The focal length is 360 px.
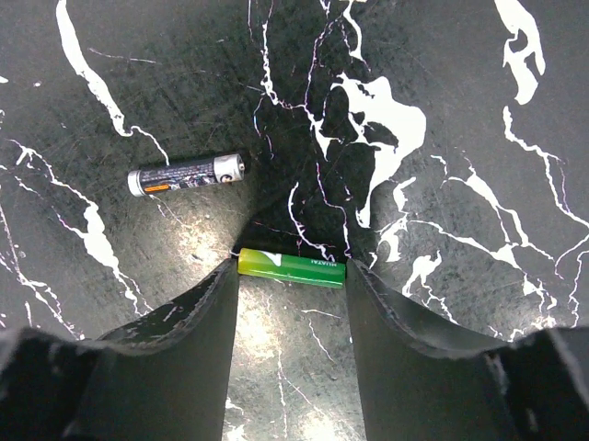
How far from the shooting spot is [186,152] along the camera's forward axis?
13.8 cm

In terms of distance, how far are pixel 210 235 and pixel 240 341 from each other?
0.05m

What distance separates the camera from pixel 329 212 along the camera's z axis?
145mm

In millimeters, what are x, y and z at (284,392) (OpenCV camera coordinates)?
(-6, 81, 172)

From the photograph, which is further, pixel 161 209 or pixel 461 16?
pixel 161 209

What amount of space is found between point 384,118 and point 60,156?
12.6 centimetres

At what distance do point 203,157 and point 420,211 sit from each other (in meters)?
0.09

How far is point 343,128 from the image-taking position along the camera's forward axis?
135 millimetres

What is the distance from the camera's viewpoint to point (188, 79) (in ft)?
0.43

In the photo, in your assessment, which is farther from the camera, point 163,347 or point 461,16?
point 461,16

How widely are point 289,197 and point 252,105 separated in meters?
0.04

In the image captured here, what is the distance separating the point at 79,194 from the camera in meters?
0.14

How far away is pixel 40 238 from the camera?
0.15m

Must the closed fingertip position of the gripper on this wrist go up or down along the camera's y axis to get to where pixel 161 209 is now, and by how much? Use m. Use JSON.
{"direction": "up", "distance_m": 0.026}

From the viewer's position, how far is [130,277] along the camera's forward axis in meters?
0.15

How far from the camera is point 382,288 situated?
11.0 cm

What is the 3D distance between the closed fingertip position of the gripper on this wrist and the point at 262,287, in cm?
1.7

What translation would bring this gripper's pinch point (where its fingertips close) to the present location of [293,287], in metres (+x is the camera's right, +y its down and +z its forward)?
(0.000, 0.008, 0.006)

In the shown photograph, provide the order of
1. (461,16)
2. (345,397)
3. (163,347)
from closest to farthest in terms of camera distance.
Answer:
(163,347) < (461,16) < (345,397)

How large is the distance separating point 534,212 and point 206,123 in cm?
13.4

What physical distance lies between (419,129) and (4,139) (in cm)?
15.9

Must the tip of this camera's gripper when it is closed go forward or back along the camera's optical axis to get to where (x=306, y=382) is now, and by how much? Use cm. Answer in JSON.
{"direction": "forward", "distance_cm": 2.1}

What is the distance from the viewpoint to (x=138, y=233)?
14.8 cm

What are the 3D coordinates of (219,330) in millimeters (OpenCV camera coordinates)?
(-24, 32, 109)

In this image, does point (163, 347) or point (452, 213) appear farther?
point (452, 213)

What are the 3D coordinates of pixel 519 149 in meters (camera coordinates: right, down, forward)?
(0.085, -0.029, 0.137)

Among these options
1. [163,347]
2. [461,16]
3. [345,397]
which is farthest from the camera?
[345,397]
